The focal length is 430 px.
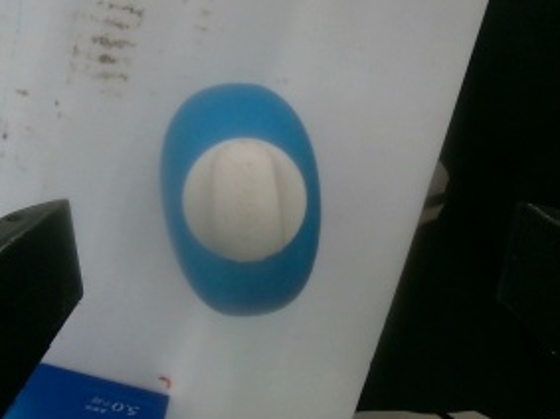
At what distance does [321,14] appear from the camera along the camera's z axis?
11.32 inches

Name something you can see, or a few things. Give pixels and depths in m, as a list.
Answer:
- white ribbed cap (244,200): 0.108 m

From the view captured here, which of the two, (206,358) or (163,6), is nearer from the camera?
(163,6)

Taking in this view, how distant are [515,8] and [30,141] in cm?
43.3

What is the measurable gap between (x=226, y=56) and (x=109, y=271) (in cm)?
16.8

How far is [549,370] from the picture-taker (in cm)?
43.1

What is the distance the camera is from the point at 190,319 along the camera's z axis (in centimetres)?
30.4

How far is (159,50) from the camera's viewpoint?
277 mm

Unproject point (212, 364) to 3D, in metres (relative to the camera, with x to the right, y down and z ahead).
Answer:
(-0.049, 0.112, 0.310)

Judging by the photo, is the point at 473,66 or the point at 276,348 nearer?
the point at 276,348

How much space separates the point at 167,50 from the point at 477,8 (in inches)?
8.40

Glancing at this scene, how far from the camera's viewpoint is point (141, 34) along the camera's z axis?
0.898 ft

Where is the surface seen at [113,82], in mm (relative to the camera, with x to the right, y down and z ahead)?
(-111, -85, 276)

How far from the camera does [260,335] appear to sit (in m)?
0.312

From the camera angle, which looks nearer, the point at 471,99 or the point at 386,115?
the point at 386,115

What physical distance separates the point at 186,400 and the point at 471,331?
0.934 feet

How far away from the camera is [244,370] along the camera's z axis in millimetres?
313

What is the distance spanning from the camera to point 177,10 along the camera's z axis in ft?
0.901
